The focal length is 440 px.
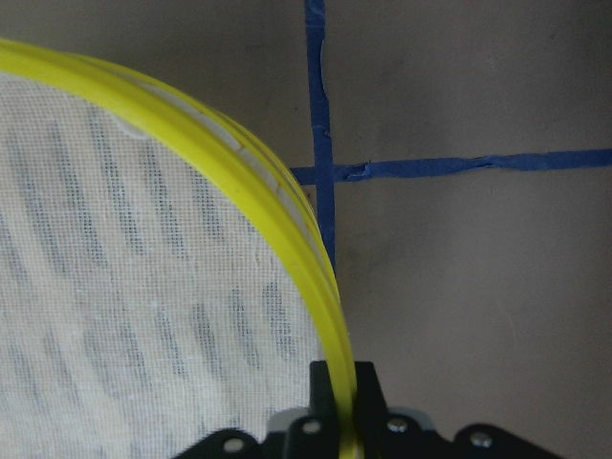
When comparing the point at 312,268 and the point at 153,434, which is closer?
the point at 312,268

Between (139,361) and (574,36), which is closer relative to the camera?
(139,361)

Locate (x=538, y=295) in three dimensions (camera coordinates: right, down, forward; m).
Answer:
(0.139, 0.040, 0.268)

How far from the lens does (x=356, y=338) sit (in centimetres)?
27.4

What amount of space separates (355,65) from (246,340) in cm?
15.2

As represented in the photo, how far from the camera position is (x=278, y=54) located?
0.757 ft

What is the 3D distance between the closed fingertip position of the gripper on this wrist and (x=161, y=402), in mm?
70

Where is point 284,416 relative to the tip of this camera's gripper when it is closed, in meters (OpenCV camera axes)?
(-0.021, 0.013, 0.007)

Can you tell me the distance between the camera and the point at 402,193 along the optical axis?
25.1cm

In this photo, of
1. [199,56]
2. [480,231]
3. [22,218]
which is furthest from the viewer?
[480,231]

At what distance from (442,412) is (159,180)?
9.42 inches

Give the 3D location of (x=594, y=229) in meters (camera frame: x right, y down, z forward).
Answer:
(0.167, 0.000, 0.258)

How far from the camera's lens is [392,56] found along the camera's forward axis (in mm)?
232

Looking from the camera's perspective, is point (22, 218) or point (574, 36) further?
point (574, 36)

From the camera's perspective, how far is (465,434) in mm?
108

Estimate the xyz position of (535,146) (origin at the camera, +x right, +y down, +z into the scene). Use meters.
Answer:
(0.125, -0.046, 0.245)

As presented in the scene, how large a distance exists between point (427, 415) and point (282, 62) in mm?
234

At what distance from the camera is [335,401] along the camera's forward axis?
131mm

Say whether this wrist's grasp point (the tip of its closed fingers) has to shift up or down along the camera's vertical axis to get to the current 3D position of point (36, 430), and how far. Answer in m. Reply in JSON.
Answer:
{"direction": "down", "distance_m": 0.021}

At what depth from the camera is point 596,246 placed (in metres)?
0.261

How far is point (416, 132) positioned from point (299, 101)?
6.5 centimetres

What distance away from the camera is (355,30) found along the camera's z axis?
229 millimetres

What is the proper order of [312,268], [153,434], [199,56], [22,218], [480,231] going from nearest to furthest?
[312,268], [22,218], [153,434], [199,56], [480,231]

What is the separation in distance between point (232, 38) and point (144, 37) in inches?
1.77

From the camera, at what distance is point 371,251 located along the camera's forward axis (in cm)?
25.9

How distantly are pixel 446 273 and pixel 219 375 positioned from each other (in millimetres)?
153

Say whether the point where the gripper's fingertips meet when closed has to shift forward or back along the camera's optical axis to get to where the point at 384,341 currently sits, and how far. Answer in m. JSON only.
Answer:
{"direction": "forward", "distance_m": 0.115}
